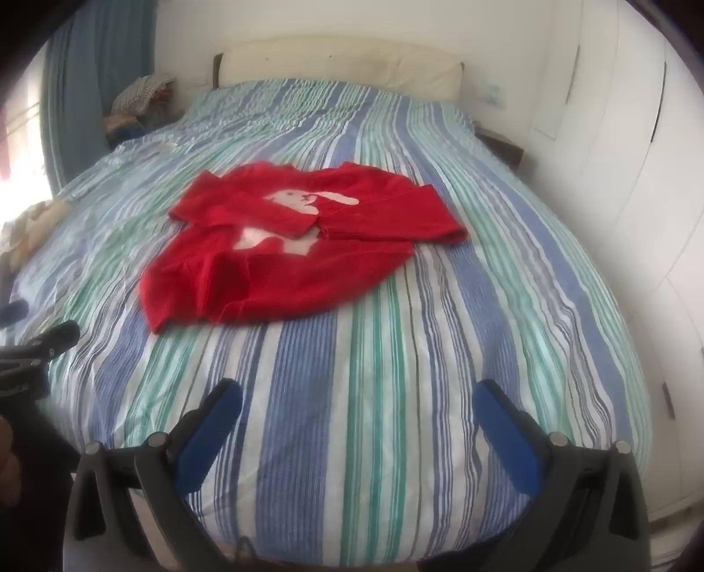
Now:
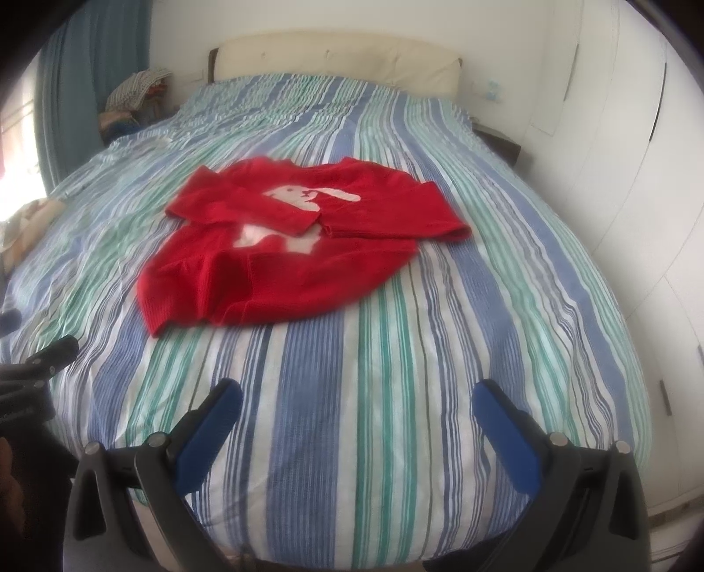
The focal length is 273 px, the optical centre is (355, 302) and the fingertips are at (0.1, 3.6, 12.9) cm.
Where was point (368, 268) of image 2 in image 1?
[363, 269]
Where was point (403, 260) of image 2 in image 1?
[398, 261]
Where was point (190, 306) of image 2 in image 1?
[190, 305]
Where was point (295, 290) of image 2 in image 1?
[291, 289]
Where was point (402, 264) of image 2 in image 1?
[398, 265]
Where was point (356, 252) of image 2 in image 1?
[352, 253]
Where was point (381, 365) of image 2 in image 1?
[372, 363]
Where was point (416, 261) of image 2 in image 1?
[411, 262]
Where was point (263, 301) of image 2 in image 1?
[259, 300]
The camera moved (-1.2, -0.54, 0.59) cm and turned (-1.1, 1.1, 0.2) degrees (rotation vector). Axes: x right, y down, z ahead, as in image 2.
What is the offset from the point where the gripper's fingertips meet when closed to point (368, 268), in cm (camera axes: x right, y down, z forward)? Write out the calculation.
In image 1: (363, 269)
Lens distortion: too large to triangulate
Depth ≈ 29.8 cm
Right of the camera = (x - centre x) · depth / focal length = (368 - 355) · 29.8 / 273 = 1.4 cm
Down from the camera = (y - centre y) · depth / focal length = (268 - 302) · 29.8 / 273 = -3.7 cm
From the fingertips = (right, down, depth) - fingertips = (1.4, -3.7, 29.8) - (0.1, 3.6, 12.9) = (1.3, -7.3, 16.9) cm
If I closed now, would that point be between the fingertips? no
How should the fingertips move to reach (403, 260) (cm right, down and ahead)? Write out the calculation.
In image 1: (398, 261)
Lens distortion: too large to triangulate
Depth ≈ 32.1 cm
Right of the camera = (x - centre x) · depth / focal length = (403 - 355) · 32.1 / 273 = 5.6 cm
Down from the camera = (y - centre y) · depth / focal length = (260 - 302) · 32.1 / 273 = -4.9 cm
From the fingertips = (right, down, depth) - fingertips = (5.6, -4.9, 32.1) - (0.1, 3.6, 12.9) = (5.5, -8.5, 19.2) cm
If I closed now, would that point be between the fingertips? no
